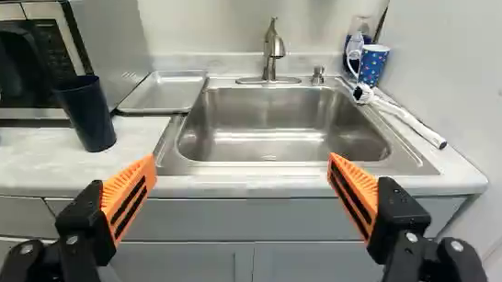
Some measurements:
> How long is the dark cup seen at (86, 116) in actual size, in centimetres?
17.1 centimetres
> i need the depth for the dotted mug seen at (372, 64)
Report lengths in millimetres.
712 millimetres
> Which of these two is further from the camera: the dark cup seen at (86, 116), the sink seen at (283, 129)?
the sink
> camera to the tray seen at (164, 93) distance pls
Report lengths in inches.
29.1 inches
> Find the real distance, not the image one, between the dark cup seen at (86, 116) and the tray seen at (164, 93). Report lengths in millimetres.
309 millimetres
